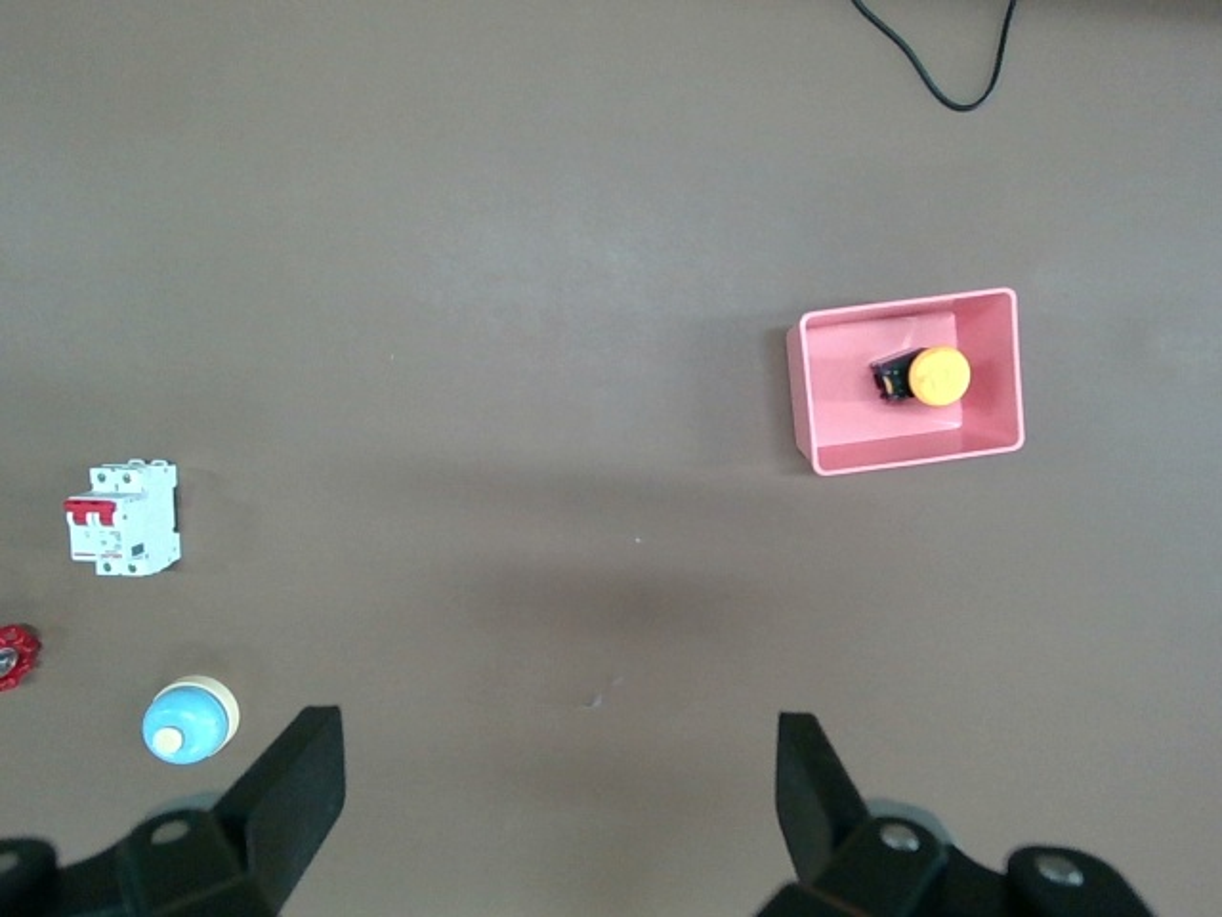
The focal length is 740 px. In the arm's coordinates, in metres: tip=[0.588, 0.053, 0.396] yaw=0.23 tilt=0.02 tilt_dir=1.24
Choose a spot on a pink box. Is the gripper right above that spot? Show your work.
Pink box: pixel (850, 430)
Where the gripper would land: (591, 486)
Error right in the image ≈ 0.196 m
Error up in the image ≈ 0.040 m
Image right, in the arm's axes = (cos(yaw), sin(yaw)) = (cos(0.23), sin(0.23)) = (0.974, 0.228)
Image up, in the arm's axes = (-sin(yaw), cos(yaw)) = (-0.228, 0.974)
Move = error right × image right + error up × image up = 0.196 × (0.974, 0.228) + 0.040 × (-0.228, 0.974) = (0.182, 0.084) m
Goal = tip + move = (0.588, 0.053) + (0.182, 0.084) = (0.770, 0.137) m
Length of the move = √(0.182² + 0.084²) = 0.200 m
Lined up (within 0.02 m)? 0.200 ≥ 0.02, so no
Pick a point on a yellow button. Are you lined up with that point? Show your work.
Yellow button: pixel (940, 373)
Where the gripper would land: (591, 486)
Error right in the image ≈ 0.228 m
Error up in the image ≈ 0.081 m
Image right, in the arm's axes = (cos(yaw), sin(yaw)) = (cos(0.23), sin(0.23)) = (0.974, 0.228)
Image up, in the arm's axes = (-sin(yaw), cos(yaw)) = (-0.228, 0.974)
Move = error right × image right + error up × image up = 0.228 × (0.974, 0.228) + 0.081 × (-0.228, 0.974) = (0.204, 0.131) m
Goal = tip + move = (0.588, 0.053) + (0.204, 0.131) = (0.792, 0.184) m
Length of the move = √(0.204² + 0.131²) = 0.242 m
Lined up (within 0.02 m)? 0.242 ≥ 0.02, so no
